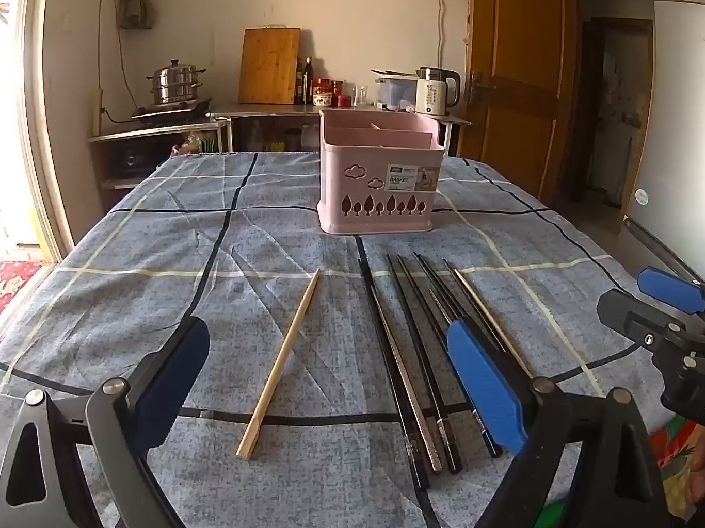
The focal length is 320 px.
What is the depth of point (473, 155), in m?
1.53
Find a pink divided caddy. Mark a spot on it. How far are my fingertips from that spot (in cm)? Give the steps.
Where the fingertips would meet: pixel (329, 313), depth ≈ 13.1 cm
Pink divided caddy: pixel (380, 159), depth ≈ 35.3 cm
Ahead = object depth - fingertip depth = 35.3 - 13.1 = 22.2 cm
Right of the fingertips ≈ 5.8 cm
Down from the fingertips ≈ -11.6 cm
Total distance = sqrt(ahead^2 + right^2 + down^2) = sqrt(22.2^2 + 5.8^2 + (-11.6)^2) = 25.7 cm
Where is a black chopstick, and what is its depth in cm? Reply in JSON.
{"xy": [443, 424], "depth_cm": 16.5}
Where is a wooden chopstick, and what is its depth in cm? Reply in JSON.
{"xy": [251, 433], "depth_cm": 15.6}
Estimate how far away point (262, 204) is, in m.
0.45
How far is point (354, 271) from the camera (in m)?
0.32
